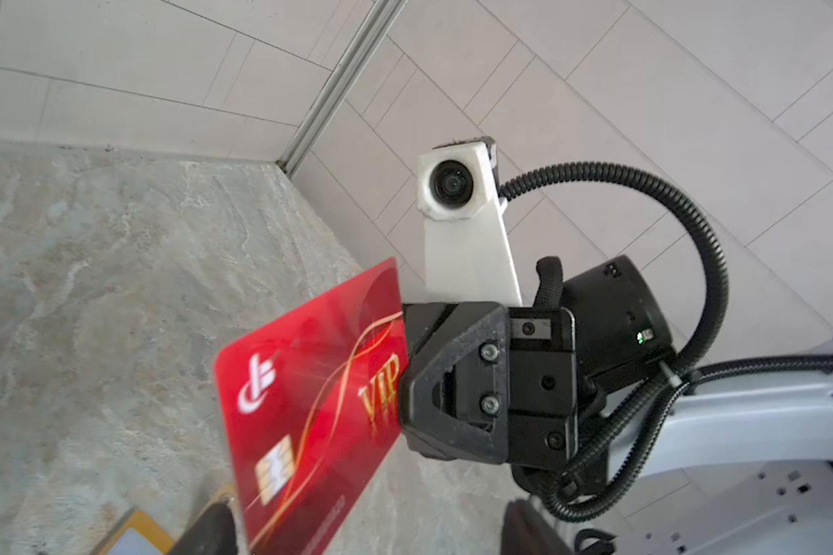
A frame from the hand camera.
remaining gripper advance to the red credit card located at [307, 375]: 1 in
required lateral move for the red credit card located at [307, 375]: left
